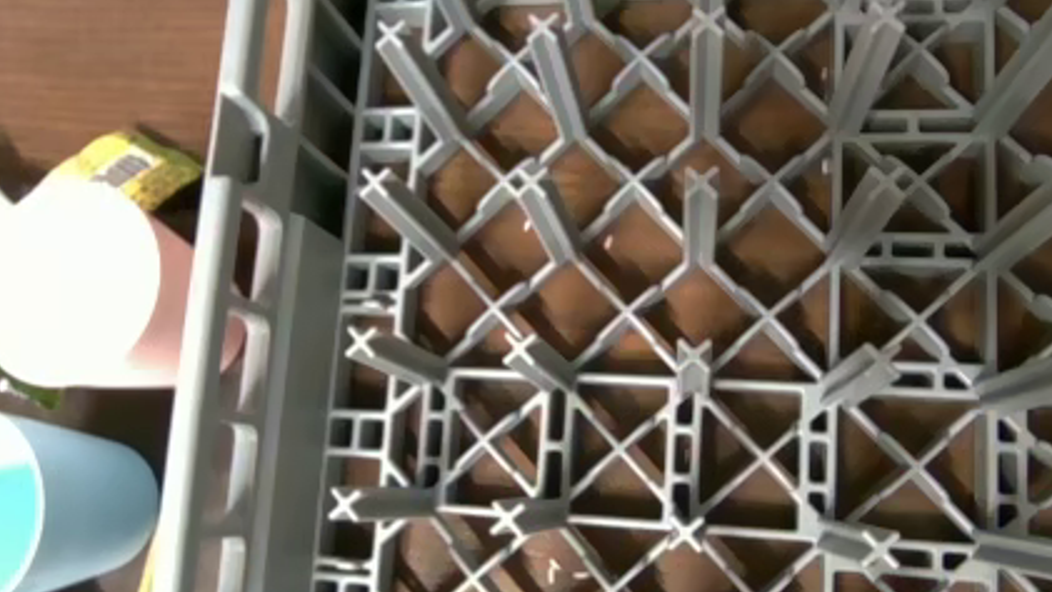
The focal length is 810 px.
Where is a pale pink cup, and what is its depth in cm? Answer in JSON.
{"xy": [81, 278], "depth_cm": 29.3}
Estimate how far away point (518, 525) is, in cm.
24.5
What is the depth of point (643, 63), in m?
0.33
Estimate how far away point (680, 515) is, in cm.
30.7
